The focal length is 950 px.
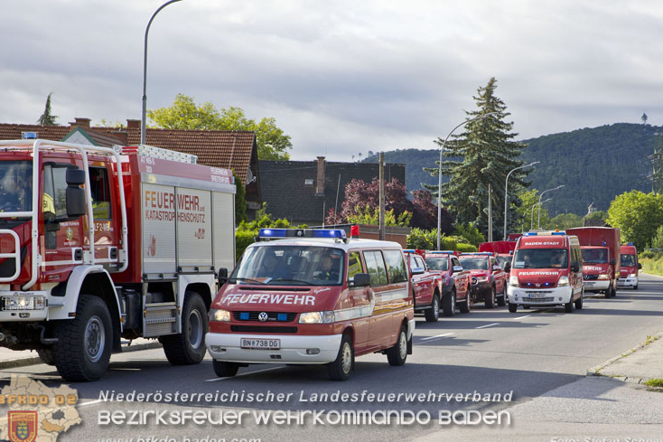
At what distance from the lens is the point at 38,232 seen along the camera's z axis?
1160 cm

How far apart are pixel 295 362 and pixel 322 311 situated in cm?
74

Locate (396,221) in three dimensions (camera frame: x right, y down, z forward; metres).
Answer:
(4.50, 0.00, 64.95)

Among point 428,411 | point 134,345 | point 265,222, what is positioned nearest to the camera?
point 428,411

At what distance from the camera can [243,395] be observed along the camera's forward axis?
437 inches

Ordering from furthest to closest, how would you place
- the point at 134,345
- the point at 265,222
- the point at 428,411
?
the point at 265,222, the point at 134,345, the point at 428,411

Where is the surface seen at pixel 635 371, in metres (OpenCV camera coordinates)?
(4.30, 2.12, 13.33)

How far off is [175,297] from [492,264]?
21.5m

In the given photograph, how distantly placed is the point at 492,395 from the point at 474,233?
210ft

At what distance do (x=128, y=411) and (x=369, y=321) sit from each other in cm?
436

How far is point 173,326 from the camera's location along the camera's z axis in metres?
14.5

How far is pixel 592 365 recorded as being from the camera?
1492 cm

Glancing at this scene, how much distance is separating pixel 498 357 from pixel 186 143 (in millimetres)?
36583

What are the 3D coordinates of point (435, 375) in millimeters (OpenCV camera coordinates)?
(1477, 2186, 13371)

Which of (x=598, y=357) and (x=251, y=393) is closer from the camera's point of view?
(x=251, y=393)

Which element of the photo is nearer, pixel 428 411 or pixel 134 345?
pixel 428 411

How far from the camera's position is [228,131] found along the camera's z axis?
49.8 meters

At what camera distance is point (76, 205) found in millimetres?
11724

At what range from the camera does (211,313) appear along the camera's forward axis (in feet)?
41.0

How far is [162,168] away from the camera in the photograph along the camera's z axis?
14506mm

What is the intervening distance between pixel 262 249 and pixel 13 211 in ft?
11.1

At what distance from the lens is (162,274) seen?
1428cm
